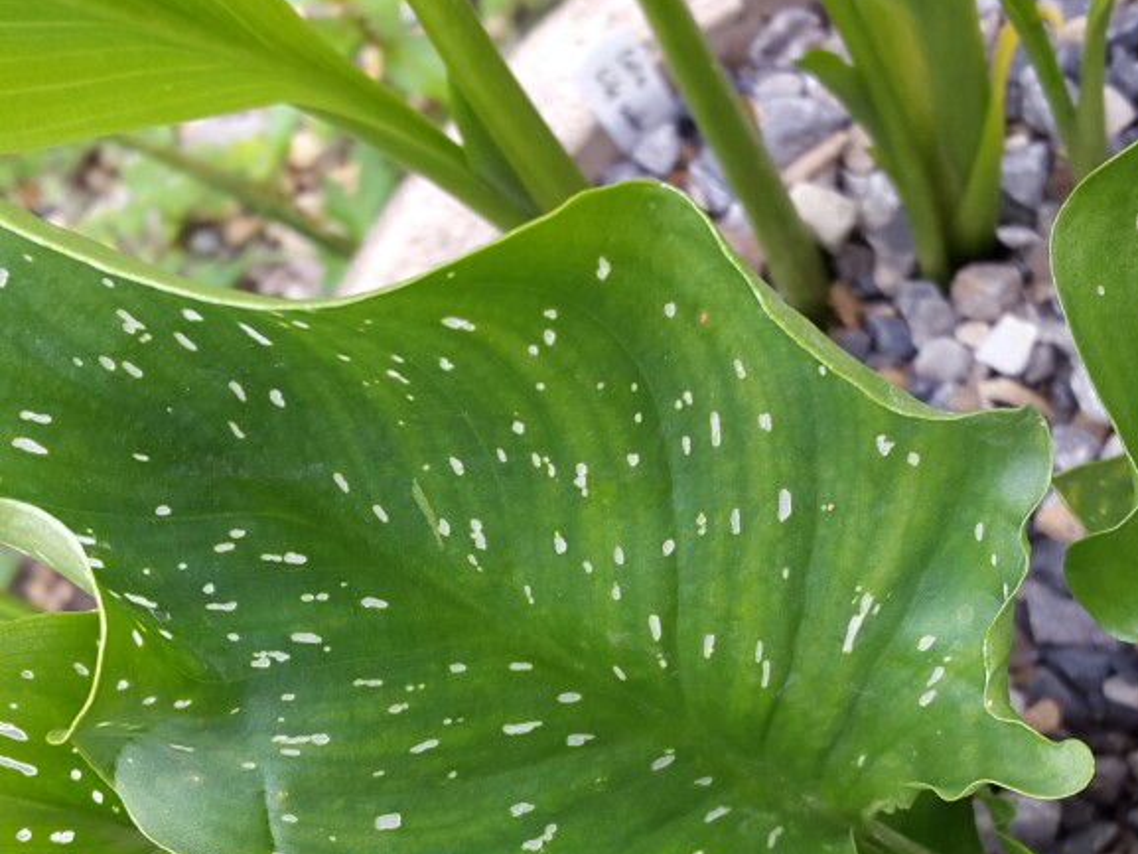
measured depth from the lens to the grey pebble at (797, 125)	0.550 metres
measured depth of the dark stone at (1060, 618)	0.495 metres
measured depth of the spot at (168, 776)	0.343 metres
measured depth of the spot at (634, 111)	0.555 metres
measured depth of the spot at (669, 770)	0.378 metres
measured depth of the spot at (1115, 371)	0.353 metres
